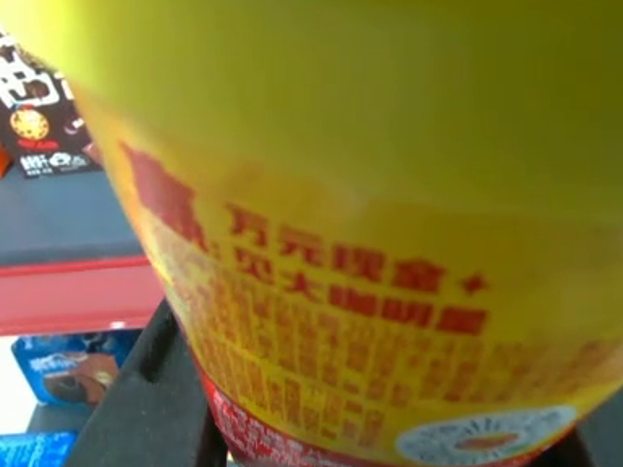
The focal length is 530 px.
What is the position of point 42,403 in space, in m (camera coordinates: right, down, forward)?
(-0.328, 0.208, 0.644)

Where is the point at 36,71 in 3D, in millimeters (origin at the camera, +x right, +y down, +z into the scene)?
(-149, -88, 293)

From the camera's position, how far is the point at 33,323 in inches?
11.51

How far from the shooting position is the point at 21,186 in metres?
0.329

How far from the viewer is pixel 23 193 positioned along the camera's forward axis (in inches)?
12.79

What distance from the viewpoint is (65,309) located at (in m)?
0.290

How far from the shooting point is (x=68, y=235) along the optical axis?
0.960 ft

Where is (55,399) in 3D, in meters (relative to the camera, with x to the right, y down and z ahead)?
(-0.308, 0.201, 0.637)

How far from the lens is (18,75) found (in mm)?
293

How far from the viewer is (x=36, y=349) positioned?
0.580m

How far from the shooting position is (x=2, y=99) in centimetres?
30.1

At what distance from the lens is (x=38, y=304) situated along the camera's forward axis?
0.947 ft
